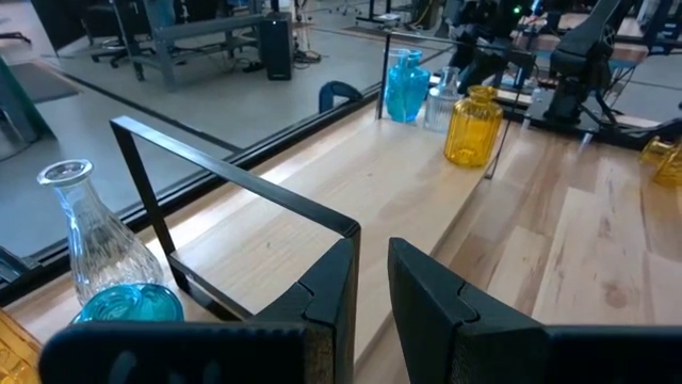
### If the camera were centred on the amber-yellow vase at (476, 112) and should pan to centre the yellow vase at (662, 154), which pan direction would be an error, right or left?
left

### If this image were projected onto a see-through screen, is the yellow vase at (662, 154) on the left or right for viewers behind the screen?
left

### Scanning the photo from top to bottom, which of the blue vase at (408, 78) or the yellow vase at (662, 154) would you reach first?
the blue vase

